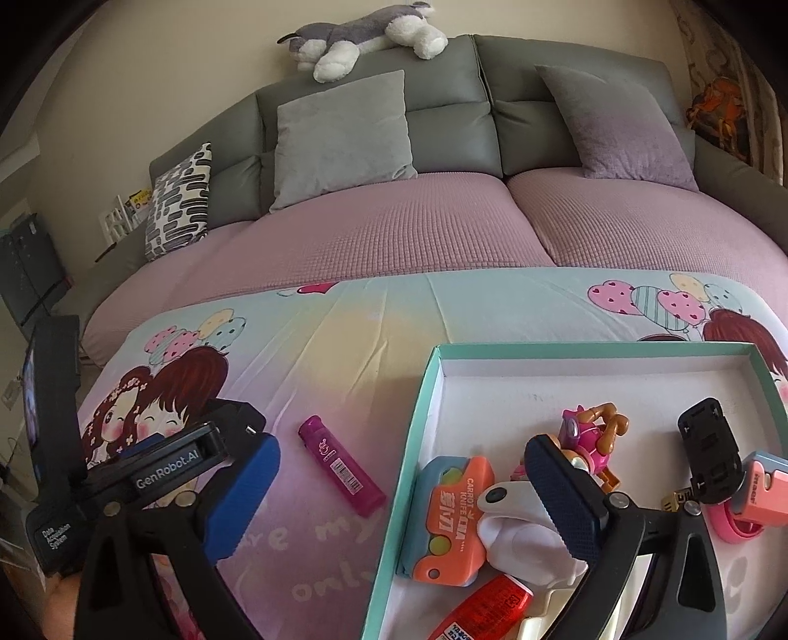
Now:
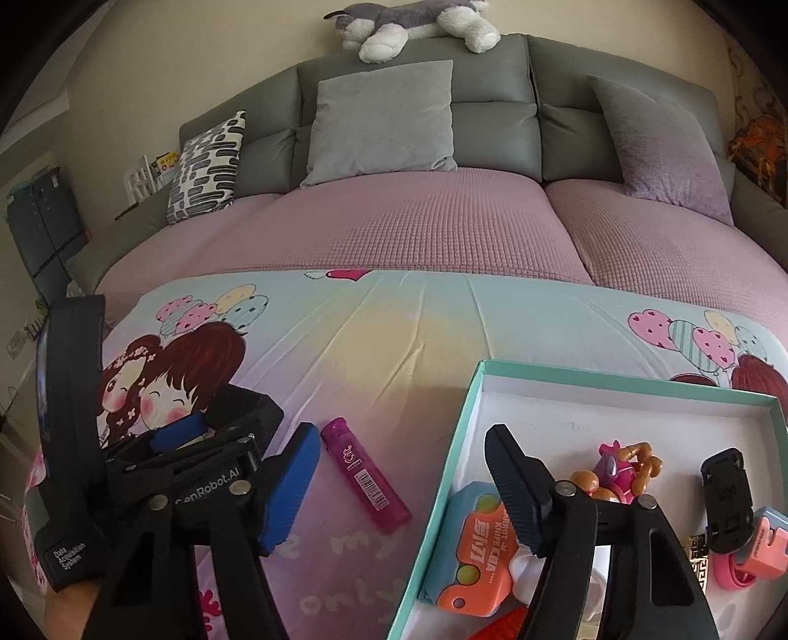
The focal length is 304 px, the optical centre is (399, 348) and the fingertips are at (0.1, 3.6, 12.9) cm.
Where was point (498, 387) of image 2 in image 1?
[458, 370]
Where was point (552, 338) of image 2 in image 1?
[511, 319]
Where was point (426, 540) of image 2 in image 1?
[393, 516]
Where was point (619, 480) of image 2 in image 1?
[583, 440]
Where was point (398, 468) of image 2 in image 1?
[370, 454]
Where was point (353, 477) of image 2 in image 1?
[329, 467]
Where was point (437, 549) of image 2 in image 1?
[409, 525]
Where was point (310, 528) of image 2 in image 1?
[295, 518]
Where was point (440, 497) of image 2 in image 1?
[404, 475]
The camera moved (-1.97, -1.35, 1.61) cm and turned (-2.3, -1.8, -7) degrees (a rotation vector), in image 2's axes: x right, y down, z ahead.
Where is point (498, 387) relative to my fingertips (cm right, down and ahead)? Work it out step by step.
Match in image 1: (458, 370)
Lens distortion: too large to triangulate
Estimated depth ≈ 19.1 cm
Right of the camera ≈ 6.5 cm
Down from the camera ≈ 2.6 cm
From the fingertips = (right, down, depth) - fingertips = (6.5, 2.6, 19.1) - (0.1, 3.6, 12.9) = (6.4, -1.0, 6.2) cm
Would the fingertips close on that exact spot? no
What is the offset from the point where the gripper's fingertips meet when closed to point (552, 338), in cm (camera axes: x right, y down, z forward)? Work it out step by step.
Match in image 1: (511, 319)
Lens distortion: too large to triangulate
Estimated depth ≈ 22.2 cm
Right of the camera ≈ 12.3 cm
Down from the camera ≈ -0.8 cm
From the fingertips = (right, down, depth) - fingertips = (12.3, -0.8, 22.2) - (0.1, 3.6, 12.9) = (12.2, -4.4, 9.3) cm
Would the fingertips close on that exact spot? no
